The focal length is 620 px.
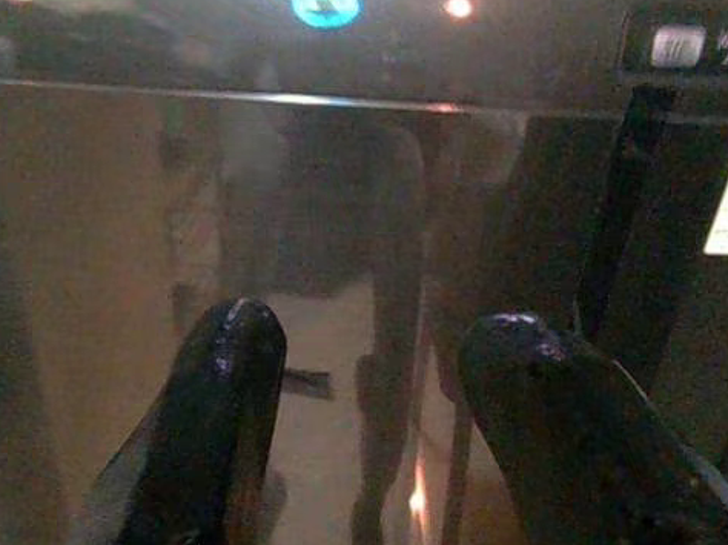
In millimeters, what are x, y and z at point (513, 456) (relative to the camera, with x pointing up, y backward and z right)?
(-25, -85, 20)

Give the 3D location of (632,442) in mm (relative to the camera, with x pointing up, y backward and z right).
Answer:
(-18, -65, 28)

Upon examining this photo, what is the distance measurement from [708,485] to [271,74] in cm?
24.2

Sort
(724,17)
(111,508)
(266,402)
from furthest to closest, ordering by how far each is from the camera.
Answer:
(724,17)
(266,402)
(111,508)

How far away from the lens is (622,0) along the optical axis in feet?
0.815

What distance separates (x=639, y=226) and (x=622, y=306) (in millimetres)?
39

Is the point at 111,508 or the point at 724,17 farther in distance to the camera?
the point at 724,17

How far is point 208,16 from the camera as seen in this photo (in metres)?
0.260

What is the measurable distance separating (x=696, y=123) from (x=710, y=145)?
0.011 m

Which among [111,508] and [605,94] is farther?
[605,94]

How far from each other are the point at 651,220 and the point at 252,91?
0.184 m

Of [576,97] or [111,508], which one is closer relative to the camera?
[111,508]

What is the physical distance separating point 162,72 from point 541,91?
162 millimetres

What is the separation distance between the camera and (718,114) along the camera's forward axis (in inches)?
10.36

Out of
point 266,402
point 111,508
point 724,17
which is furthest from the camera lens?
point 724,17

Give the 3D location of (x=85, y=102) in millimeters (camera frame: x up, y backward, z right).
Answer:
(77, -278, -127)

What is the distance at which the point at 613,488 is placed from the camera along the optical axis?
0.205 ft

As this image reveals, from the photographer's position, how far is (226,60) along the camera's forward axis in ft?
0.873

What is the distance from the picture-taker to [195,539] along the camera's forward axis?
5.6 centimetres

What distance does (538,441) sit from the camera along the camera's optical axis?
77 millimetres

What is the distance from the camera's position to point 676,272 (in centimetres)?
29.1

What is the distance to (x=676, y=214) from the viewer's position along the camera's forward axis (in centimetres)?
28.1

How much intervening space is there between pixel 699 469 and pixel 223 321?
61 mm
